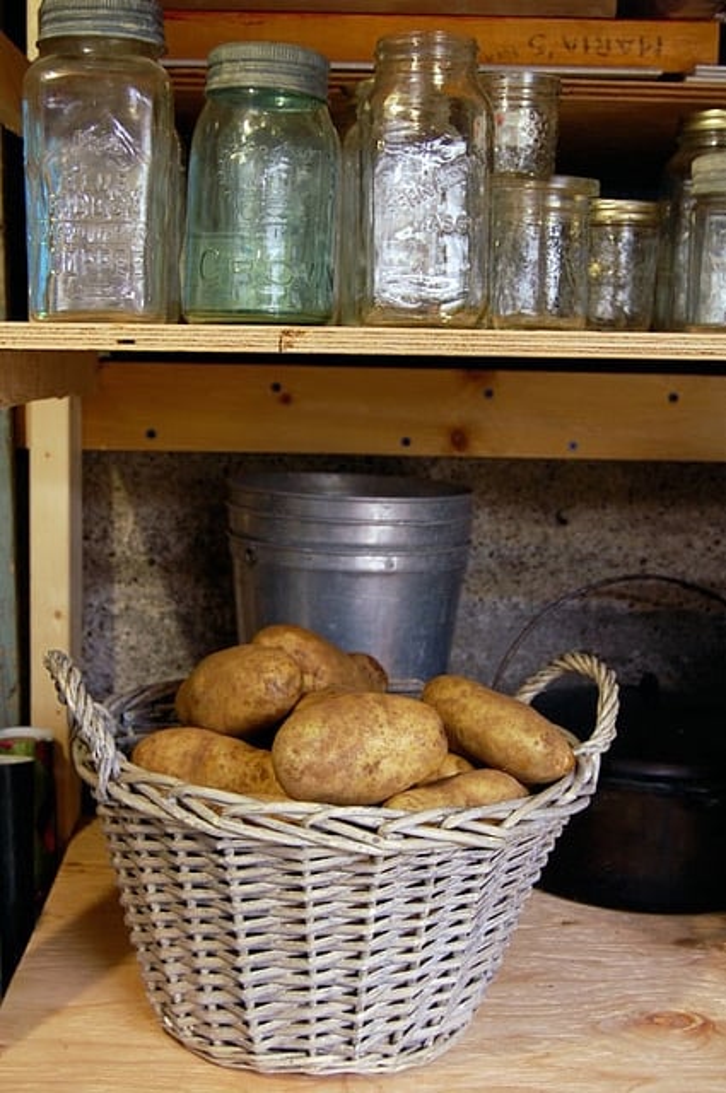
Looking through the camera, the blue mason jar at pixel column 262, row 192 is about 1.53 m away.
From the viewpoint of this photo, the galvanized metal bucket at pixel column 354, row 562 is 1.81 m away.
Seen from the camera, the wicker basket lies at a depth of 1.43 m.
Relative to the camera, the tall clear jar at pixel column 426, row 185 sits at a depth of 1.53 m.
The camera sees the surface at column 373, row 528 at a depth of 1.80 m.
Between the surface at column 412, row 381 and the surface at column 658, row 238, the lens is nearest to the surface at column 658, row 238.
